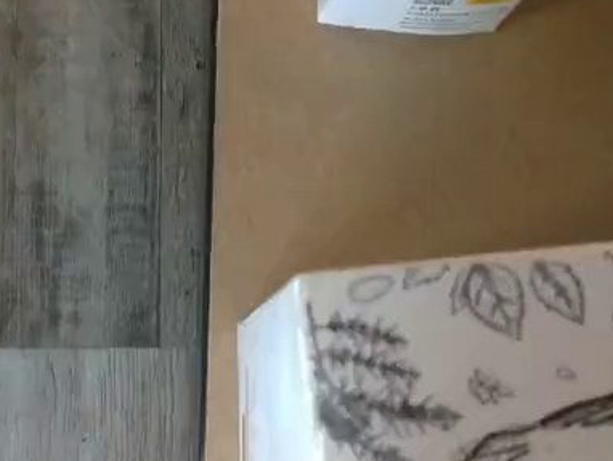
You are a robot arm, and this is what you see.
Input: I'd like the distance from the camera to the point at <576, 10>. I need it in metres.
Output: 0.320 metres
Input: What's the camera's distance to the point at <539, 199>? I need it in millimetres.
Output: 310 millimetres
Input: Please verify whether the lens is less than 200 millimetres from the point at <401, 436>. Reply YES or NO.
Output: YES
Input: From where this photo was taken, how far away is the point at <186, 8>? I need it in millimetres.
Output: 383 millimetres
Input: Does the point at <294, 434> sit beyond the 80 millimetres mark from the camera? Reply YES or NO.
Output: YES
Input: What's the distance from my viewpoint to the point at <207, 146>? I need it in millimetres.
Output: 376 millimetres
